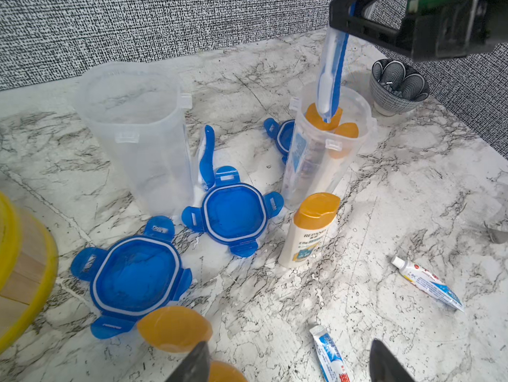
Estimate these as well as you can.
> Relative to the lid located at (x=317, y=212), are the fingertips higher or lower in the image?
lower
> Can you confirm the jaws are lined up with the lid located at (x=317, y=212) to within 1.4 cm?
no
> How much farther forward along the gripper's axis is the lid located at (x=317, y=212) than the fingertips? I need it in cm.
11.9
